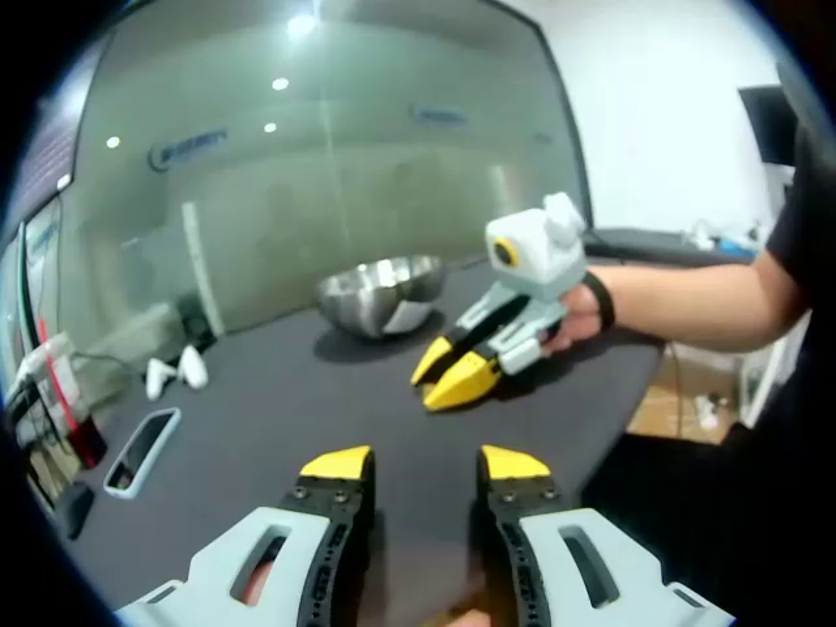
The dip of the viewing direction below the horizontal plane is 19°.
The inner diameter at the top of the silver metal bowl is 187 mm.
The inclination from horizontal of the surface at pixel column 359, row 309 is 75°.
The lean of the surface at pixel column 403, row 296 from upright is 15°.
